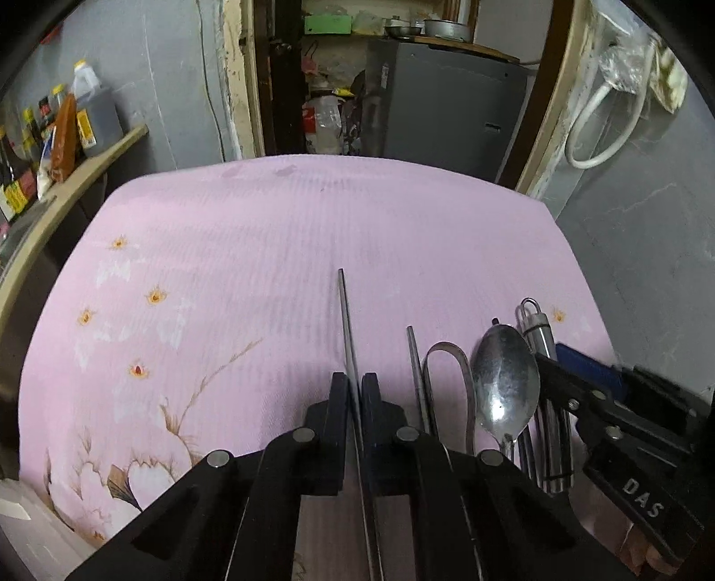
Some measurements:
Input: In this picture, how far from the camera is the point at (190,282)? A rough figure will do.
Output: 0.14 meters.
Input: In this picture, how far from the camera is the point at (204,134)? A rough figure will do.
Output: 0.43 meters.
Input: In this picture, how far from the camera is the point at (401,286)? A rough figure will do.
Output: 0.15 meters.
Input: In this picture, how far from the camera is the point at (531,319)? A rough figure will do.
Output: 0.13 meters.
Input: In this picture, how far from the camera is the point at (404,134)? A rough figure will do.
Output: 0.76 meters.
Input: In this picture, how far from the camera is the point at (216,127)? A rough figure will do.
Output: 0.42 meters.
